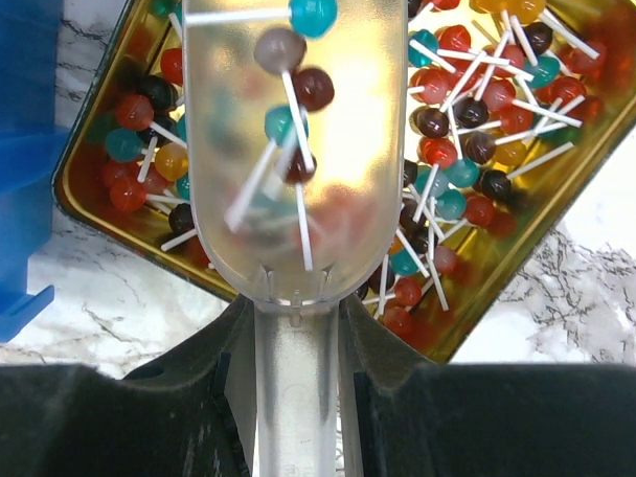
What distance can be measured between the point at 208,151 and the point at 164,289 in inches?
4.80

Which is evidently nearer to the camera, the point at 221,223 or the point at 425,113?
the point at 221,223

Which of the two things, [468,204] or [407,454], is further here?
[468,204]

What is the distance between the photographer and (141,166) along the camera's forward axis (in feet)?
0.56

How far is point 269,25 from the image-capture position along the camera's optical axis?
101mm

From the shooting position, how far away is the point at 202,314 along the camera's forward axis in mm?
216

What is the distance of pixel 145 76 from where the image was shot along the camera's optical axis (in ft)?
0.53

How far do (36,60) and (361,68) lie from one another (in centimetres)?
12.9

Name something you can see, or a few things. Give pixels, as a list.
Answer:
- clear plastic scoop [296,143]

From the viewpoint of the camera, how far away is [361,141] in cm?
10.8

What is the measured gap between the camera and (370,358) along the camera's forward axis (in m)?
0.08

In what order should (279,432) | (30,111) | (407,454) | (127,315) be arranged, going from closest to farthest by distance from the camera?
(407,454)
(279,432)
(30,111)
(127,315)

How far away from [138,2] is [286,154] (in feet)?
0.24

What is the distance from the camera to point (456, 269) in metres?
0.20

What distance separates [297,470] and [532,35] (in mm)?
190

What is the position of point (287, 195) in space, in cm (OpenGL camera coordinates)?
(-0.8, 1.2, -11.0)

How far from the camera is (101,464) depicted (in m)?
0.04

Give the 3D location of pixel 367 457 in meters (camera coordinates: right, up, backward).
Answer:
(0.007, -0.033, -0.060)
